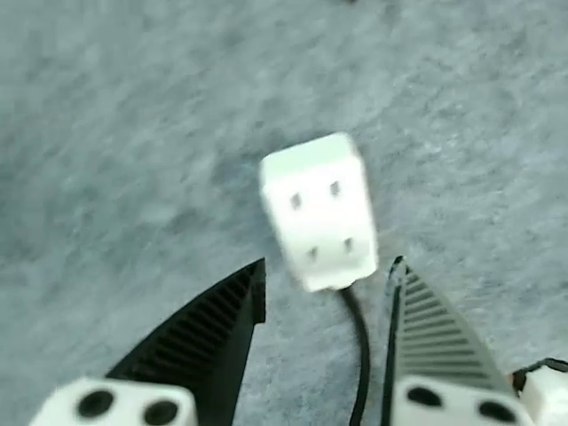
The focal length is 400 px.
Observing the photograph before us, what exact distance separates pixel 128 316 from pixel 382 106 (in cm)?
12.6

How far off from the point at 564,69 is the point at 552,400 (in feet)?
0.485

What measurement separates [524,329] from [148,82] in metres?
0.179

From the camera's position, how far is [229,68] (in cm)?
11.9

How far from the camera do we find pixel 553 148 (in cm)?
13.8

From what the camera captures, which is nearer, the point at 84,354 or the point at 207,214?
the point at 207,214

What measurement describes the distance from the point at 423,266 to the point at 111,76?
5.10 inches

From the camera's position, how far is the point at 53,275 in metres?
0.151

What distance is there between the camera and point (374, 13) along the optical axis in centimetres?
11.4

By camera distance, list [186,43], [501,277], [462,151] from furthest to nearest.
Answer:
[501,277] → [462,151] → [186,43]

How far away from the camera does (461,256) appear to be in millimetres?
158

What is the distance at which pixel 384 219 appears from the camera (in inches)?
5.83

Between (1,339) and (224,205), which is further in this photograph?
(1,339)

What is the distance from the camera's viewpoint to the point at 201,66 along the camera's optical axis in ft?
0.389

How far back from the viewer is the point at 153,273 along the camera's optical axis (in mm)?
153

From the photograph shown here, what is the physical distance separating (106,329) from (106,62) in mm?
106

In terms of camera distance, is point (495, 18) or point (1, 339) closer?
point (495, 18)

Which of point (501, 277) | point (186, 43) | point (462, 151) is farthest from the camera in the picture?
point (501, 277)

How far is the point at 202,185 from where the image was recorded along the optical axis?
137mm

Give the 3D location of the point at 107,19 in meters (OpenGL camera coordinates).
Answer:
(-0.049, 0.054, -0.112)

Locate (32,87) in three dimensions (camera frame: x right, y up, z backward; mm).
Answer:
(-74, 37, -119)

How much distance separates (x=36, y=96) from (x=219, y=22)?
0.059 m

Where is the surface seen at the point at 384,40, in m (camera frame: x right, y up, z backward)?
(0.030, 0.051, -0.118)
